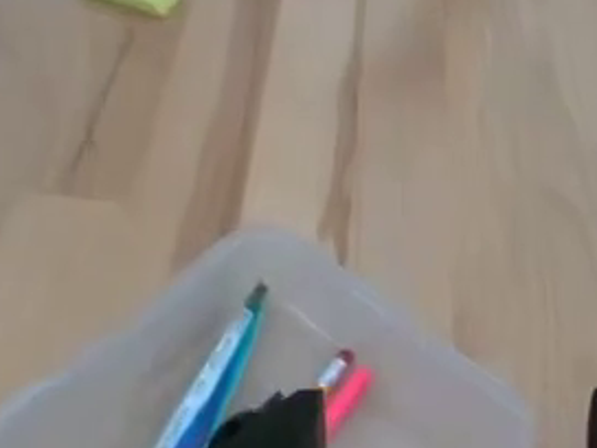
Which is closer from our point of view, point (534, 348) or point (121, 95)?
point (534, 348)

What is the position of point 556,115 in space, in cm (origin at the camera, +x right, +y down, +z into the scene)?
(13.8, -5.8, 37.1)

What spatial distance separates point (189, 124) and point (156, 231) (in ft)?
0.210

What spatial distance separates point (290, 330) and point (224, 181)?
3.30 inches

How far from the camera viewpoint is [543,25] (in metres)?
0.418

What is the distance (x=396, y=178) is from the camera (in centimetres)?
33.4

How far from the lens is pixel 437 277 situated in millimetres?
301

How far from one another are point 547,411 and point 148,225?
0.594ft

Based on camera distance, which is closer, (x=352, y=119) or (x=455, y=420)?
(x=455, y=420)

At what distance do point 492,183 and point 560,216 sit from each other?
3.6 cm

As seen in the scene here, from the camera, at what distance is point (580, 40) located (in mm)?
413

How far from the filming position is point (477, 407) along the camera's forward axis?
9.17 inches

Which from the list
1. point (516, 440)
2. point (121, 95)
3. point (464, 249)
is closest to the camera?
point (516, 440)

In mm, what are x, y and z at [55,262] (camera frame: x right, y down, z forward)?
(-95, 16, 294)

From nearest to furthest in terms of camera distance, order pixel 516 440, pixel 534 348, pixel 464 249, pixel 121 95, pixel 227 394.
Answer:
1. pixel 516 440
2. pixel 227 394
3. pixel 534 348
4. pixel 464 249
5. pixel 121 95

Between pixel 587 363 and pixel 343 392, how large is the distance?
10.6 cm

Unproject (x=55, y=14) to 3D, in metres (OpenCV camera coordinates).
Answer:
(-0.120, -0.104, 0.385)

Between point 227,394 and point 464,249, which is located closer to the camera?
point 227,394

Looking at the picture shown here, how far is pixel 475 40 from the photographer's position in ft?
1.323

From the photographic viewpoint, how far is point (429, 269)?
30.3 centimetres

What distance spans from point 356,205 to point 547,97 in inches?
5.37

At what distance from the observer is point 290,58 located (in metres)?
0.380

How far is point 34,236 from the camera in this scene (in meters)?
0.301
